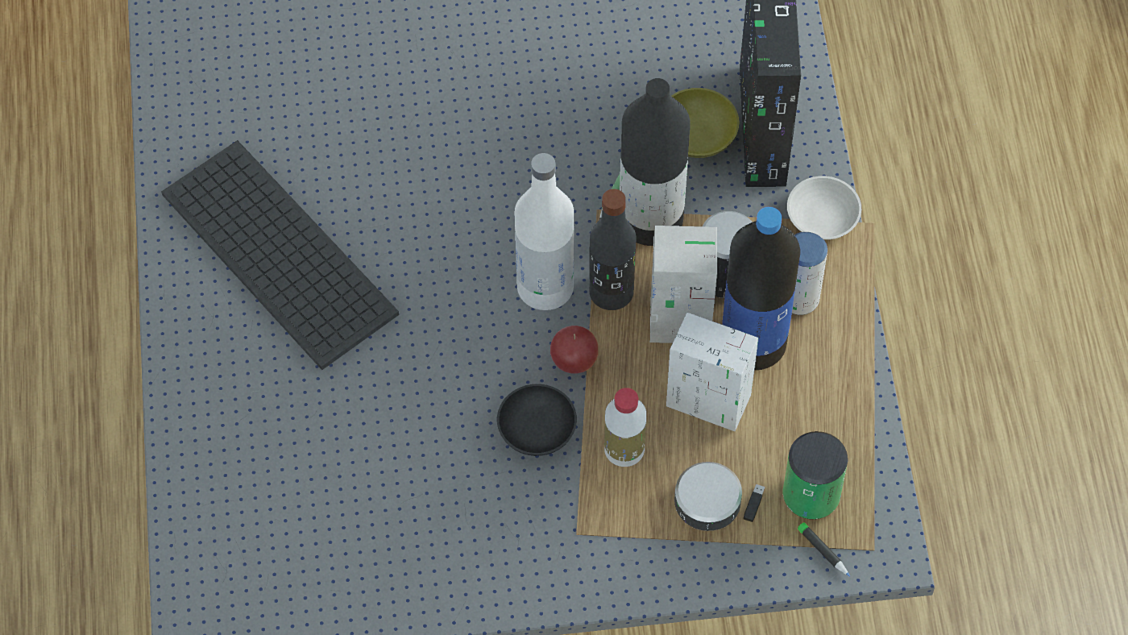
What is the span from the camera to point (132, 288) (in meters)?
4.496

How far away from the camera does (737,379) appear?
10.702 feet

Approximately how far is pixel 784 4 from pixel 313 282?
72.4 centimetres

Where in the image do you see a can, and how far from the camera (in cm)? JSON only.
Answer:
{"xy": [809, 272], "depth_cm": 336.8}

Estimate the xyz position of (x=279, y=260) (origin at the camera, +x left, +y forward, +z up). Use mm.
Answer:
(383, 3494, 76)

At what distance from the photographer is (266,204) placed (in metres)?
3.539

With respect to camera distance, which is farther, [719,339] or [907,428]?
[907,428]

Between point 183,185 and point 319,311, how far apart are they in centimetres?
27.9

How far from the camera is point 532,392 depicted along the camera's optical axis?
3393 mm

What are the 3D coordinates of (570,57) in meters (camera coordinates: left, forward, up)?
(-0.009, 3.679, 0.368)

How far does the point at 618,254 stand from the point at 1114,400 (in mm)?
1360

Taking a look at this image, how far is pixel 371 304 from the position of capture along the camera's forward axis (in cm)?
346.1

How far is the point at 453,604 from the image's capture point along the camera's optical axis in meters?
3.264

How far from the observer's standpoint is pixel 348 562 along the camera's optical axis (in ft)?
10.806

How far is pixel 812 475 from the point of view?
3.228 metres

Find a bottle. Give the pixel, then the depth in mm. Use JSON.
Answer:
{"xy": [654, 160], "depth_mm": 3339}

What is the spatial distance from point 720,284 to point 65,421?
1410 millimetres

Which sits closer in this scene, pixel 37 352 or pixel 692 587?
pixel 692 587

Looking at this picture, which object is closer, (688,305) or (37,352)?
(688,305)
